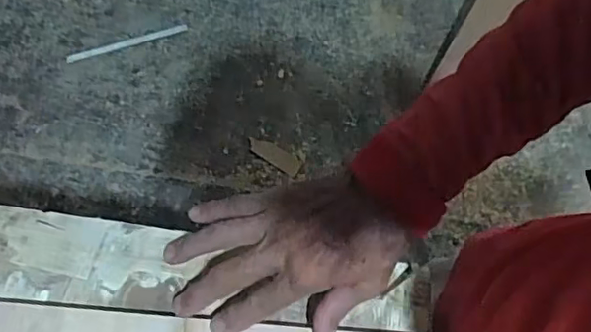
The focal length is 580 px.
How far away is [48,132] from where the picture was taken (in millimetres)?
1354

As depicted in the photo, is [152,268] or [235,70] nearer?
[152,268]

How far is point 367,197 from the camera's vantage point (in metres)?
0.402

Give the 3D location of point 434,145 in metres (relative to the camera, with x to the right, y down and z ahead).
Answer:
(0.094, -0.014, 0.399)

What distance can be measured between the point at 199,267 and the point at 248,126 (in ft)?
3.251

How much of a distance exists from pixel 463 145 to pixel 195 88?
3.765 ft

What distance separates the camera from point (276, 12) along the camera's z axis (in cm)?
158.6

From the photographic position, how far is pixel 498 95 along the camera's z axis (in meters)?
0.382

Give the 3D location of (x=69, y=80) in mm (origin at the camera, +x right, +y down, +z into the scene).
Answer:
(-554, -210, 1410)

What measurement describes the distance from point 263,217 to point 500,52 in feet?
0.636

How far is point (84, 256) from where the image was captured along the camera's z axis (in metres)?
0.464

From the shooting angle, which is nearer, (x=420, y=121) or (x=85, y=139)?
(x=420, y=121)

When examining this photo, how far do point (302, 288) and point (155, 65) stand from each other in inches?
46.66

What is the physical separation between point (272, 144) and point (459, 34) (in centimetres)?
59.1

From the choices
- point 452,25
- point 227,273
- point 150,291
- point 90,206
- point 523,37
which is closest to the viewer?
point 523,37

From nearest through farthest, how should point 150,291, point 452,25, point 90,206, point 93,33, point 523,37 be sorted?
1. point 523,37
2. point 150,291
3. point 90,206
4. point 93,33
5. point 452,25

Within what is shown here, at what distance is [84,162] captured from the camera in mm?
1337

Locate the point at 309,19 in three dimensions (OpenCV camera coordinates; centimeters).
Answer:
(3.9, -40.1, 159.0)

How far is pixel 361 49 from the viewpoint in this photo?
156.5 cm

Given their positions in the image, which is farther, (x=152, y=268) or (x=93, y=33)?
(x=93, y=33)

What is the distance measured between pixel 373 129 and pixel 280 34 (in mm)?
365

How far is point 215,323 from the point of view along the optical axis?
17.26 inches

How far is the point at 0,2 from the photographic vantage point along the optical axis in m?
1.453
